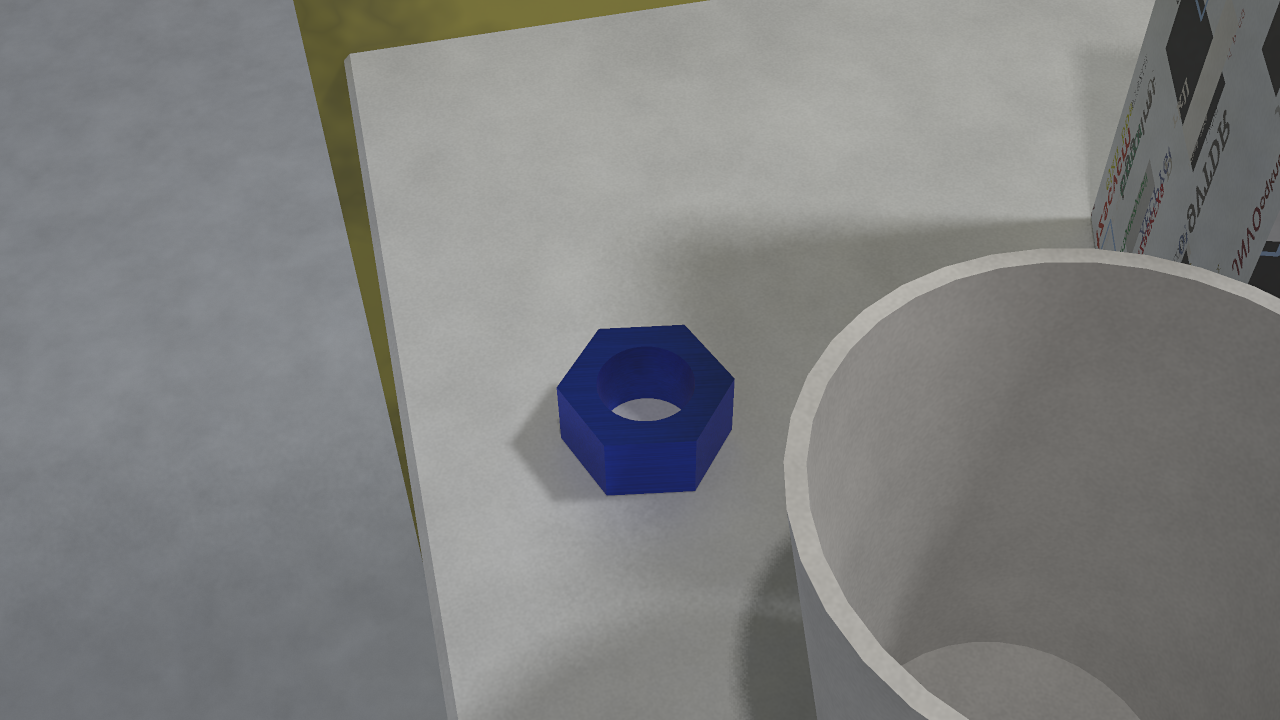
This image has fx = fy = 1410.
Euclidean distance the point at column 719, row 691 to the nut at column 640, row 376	7.4cm
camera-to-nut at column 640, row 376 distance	30.6cm
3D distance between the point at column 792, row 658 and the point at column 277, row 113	154.3cm
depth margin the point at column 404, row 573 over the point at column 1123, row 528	101.7cm
